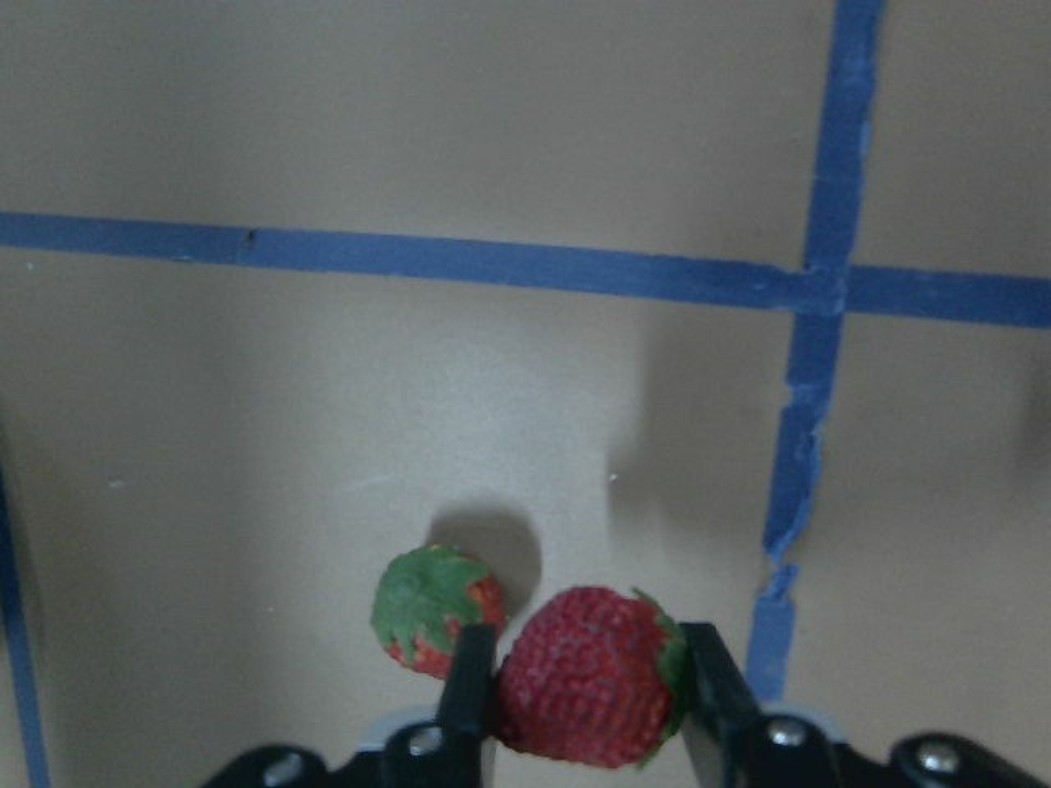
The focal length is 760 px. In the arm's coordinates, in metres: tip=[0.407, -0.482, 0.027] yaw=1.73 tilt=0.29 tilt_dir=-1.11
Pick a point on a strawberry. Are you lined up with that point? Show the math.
Strawberry: at (436, 590)
Where the gripper would land: (586, 670)
Gap right in the image ≈ -0.037 m
Gap up in the image ≈ 0.010 m
Image right, in the arm's axes = (cos(yaw), sin(yaw)) = (cos(1.73), sin(1.73)) = (-0.159, 0.987)
Image up, in the arm's axes = (-sin(yaw), cos(yaw)) = (-0.987, -0.159)
Move = gap right · image right + gap up · image up = -0.037 · (-0.159, 0.987) + 0.010 · (-0.987, -0.159) = (-0.004, -0.038) m
New position = tip + move = (0.407, -0.482) + (-0.004, -0.038) = (0.403, -0.520) m
Length of the move = √((-0.004)² + (-0.038)²) = 0.038 m
Lined up (within 0.02 m)? 0.038 ≥ 0.02, so no
